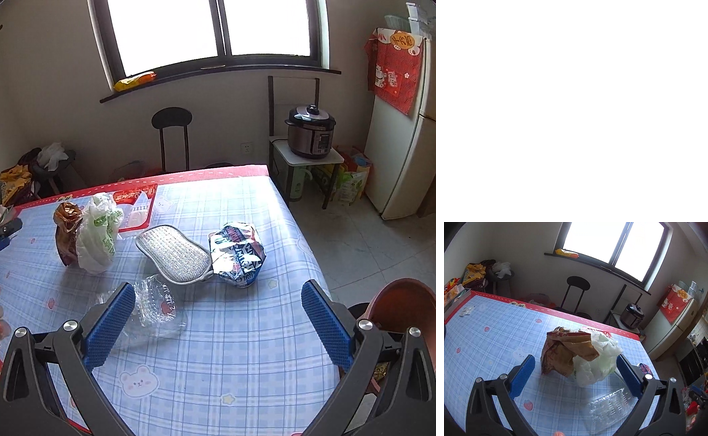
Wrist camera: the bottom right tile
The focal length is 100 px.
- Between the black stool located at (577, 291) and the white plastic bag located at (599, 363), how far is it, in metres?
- The black stool located at (577, 291) lies at a distance from the white plastic bag located at (599, 363) of about 1.099 m.
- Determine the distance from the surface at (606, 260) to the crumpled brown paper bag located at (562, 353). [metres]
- The real-world distance between the surface at (606, 260) and the crumpled brown paper bag located at (562, 353) is approximately 1.310 m.
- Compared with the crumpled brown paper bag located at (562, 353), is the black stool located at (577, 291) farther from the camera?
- Yes
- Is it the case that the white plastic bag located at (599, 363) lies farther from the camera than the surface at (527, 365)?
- Yes
